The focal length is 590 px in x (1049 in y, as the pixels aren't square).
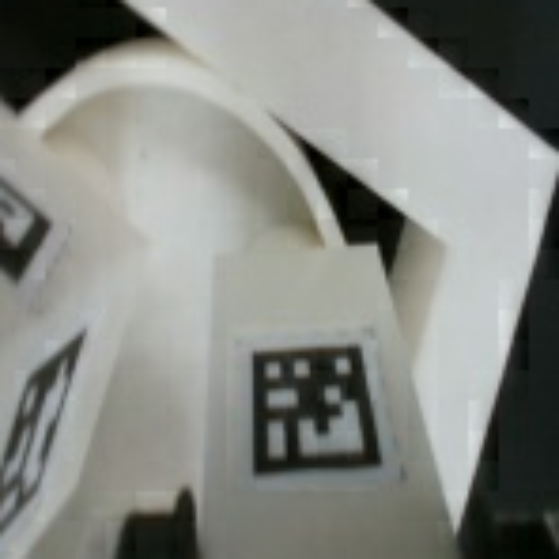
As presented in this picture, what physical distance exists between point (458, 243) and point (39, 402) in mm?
89

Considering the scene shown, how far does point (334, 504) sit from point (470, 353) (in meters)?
0.074

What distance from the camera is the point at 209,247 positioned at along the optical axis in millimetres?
153

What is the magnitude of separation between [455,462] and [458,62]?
5.9 centimetres

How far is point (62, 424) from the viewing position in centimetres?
11.1

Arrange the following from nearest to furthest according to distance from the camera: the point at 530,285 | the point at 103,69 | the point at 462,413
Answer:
1. the point at 103,69
2. the point at 462,413
3. the point at 530,285

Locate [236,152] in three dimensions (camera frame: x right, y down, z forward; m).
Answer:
(-0.011, -0.018, 0.147)

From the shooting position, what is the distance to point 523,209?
134 millimetres

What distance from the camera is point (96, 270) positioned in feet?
0.330

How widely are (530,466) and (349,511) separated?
0.408ft

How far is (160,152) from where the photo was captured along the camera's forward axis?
0.481ft

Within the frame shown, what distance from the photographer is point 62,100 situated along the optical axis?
4.75 inches

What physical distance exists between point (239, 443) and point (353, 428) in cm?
1.5

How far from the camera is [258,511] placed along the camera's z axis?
0.248ft

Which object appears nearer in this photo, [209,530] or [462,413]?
[209,530]

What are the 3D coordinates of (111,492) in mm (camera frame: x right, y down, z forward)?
(-45, 32, 163)

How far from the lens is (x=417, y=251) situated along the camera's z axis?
151 millimetres

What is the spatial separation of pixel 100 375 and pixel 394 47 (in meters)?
0.073

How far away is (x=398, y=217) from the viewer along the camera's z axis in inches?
6.39

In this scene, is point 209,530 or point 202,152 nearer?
point 209,530

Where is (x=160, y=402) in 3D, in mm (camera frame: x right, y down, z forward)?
(-31, 18, 159)

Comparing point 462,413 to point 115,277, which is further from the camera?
point 462,413

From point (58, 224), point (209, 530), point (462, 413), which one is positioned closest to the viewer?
point (209, 530)
